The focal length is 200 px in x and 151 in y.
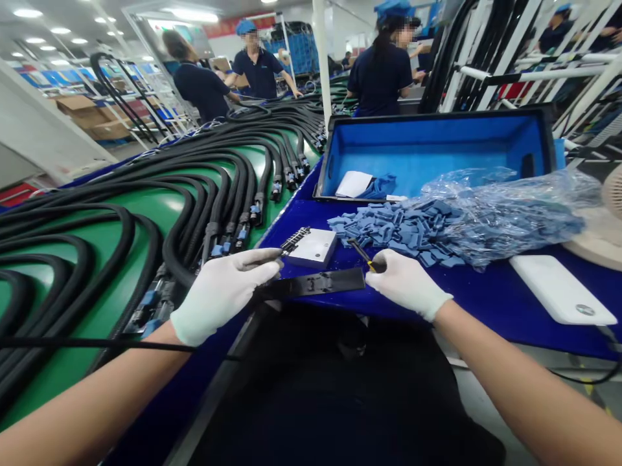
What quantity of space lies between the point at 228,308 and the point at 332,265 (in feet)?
0.848

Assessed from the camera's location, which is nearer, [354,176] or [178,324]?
[178,324]

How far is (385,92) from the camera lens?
1506 millimetres

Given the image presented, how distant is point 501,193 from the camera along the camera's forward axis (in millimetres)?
419

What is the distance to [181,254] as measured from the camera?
576 mm

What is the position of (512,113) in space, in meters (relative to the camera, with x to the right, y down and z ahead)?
(0.615, -0.485, 0.588)

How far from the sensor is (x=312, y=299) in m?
0.401

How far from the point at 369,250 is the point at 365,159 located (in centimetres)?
53.1

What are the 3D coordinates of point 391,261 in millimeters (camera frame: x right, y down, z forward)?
(130, 61, 321)

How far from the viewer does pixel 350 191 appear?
2.496ft

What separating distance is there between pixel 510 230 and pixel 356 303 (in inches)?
13.23

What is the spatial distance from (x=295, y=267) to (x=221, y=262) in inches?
8.30

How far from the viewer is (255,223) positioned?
656 millimetres

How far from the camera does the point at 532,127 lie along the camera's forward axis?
1.853 ft

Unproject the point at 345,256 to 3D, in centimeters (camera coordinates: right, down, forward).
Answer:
(8.2, 7.2, 47.0)

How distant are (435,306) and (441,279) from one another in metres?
0.161

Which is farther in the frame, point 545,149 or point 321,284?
point 545,149

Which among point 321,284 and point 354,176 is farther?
point 354,176

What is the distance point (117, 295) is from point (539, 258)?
941mm

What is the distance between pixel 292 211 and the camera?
2.068 ft

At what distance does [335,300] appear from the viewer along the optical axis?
39.4 centimetres
